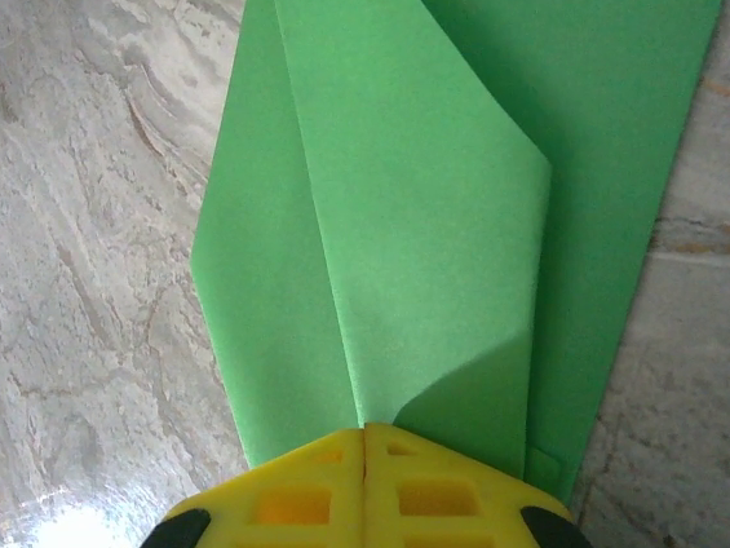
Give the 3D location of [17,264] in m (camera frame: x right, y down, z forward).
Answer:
(-0.131, -0.004, 0.187)

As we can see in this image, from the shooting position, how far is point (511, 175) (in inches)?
3.12

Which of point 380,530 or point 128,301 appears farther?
point 128,301

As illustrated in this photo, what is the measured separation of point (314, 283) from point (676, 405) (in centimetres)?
6.5

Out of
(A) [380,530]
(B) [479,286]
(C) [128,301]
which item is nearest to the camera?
(A) [380,530]

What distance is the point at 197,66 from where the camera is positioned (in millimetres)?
126

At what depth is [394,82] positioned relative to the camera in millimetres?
92

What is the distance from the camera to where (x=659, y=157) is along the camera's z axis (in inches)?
2.72

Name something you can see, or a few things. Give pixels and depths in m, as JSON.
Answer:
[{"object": "paper", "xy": [397, 211], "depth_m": 0.091}]

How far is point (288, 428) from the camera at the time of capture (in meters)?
0.109

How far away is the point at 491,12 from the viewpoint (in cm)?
8.2

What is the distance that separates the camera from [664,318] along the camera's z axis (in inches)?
2.75

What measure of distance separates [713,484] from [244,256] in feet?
0.304

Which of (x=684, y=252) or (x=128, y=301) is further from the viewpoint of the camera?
(x=128, y=301)

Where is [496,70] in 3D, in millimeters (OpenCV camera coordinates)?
(22, -34, 82)

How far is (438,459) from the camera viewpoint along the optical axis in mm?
78

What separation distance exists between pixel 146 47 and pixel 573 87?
11.7 cm

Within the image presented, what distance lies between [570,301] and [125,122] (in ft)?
0.430
